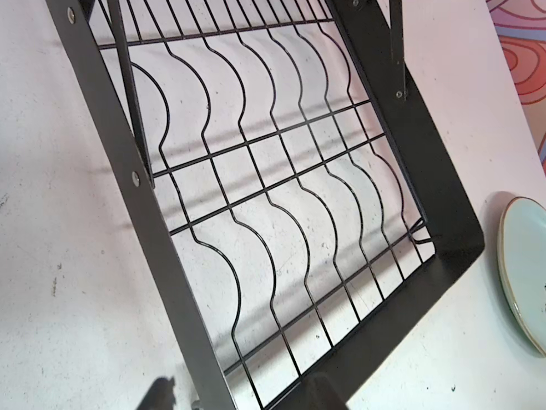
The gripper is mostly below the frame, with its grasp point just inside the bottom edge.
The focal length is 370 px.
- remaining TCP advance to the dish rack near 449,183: 0.249 m
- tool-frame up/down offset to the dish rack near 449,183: 0.065 m down
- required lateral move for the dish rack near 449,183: Right
